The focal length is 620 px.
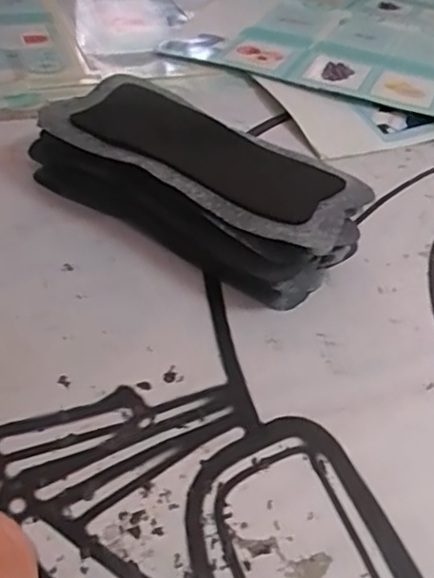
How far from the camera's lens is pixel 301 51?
0.656 meters

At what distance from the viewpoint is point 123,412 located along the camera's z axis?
0.332 meters

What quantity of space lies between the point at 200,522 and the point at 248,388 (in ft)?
0.266

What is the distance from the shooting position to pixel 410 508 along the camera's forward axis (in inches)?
11.94

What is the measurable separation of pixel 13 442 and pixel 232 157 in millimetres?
254

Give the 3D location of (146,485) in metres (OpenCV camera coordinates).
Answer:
(-0.034, 0.093, 0.302)

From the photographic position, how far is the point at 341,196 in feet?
1.290

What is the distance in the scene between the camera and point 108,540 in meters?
0.283

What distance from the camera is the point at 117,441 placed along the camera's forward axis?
318mm

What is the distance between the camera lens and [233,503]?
298 mm

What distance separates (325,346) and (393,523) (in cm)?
10.9

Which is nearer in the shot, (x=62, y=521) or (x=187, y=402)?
(x=62, y=521)

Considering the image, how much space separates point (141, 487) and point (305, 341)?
132mm

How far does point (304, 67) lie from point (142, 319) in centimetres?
37.8

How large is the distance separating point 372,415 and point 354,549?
0.239 feet

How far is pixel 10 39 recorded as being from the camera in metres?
0.682

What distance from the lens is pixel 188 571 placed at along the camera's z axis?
275mm

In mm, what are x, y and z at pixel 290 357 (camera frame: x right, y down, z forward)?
(43, 40, 365)

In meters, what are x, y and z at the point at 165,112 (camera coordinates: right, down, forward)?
(-0.040, -0.135, 0.466)

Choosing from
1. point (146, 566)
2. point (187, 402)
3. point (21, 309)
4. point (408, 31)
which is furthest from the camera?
point (408, 31)

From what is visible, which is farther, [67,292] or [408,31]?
[408,31]

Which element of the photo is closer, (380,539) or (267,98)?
(380,539)

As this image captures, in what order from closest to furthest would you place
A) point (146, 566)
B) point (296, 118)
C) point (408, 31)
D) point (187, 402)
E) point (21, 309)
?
point (146, 566) < point (187, 402) < point (21, 309) < point (296, 118) < point (408, 31)
